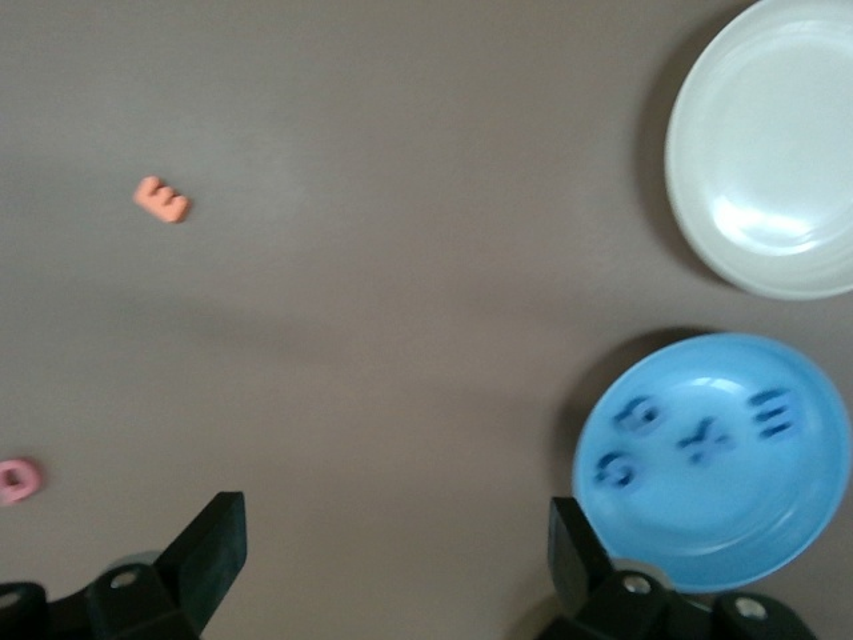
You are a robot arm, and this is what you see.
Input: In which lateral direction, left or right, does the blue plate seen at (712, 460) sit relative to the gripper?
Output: Right
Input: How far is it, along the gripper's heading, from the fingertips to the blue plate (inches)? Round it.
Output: Roughly 9 inches
